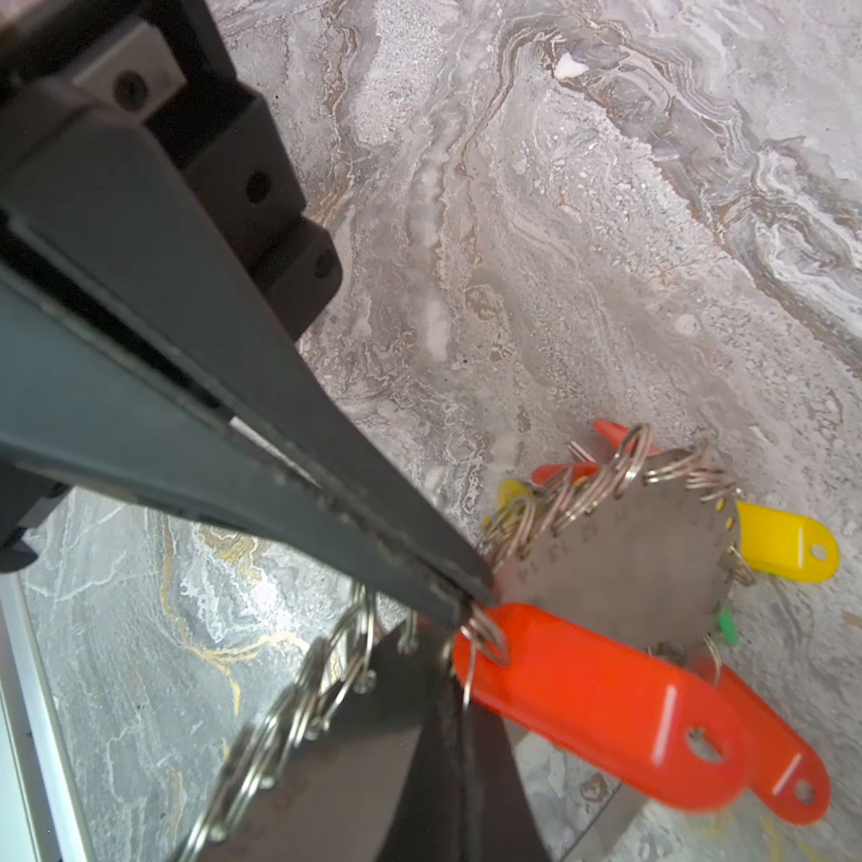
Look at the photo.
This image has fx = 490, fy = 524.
Operator: Sideways bump of the yellow-tagged key @ x=805, y=553 with the gripper: leading edge is right or left, camera view?
Robot: Right
Operator: Suppose something hits the yellow-tagged key @ x=805, y=553 on the side next to the red-tagged key @ x=612, y=703. Does the yellow-tagged key @ x=805, y=553 move left or right in the image?
Robot: Right
Operator: To find the red-tagged key @ x=612, y=703 in a copy of this photo flipped top-to-bottom, should you look on the left or right?
Robot: Right
